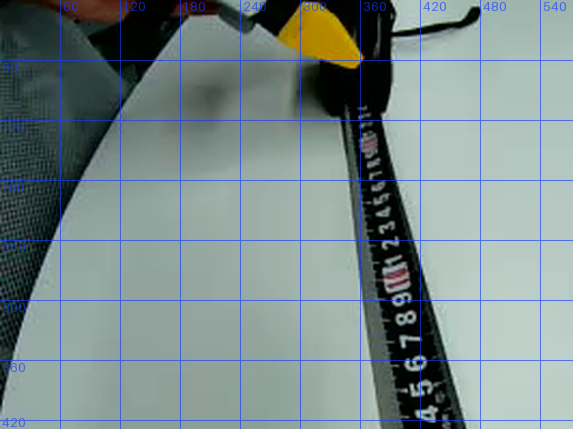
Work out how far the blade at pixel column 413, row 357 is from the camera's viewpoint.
~6.0 in.
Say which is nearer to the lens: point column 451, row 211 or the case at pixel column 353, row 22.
Point column 451, row 211.
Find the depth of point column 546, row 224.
~7.9 in.
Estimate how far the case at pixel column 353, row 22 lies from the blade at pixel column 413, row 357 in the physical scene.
~8.0 in.
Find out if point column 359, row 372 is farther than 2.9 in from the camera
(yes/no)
Yes.
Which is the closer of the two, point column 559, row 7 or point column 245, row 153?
Point column 245, row 153.
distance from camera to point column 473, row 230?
~8.1 in.
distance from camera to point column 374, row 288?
~7.3 in.
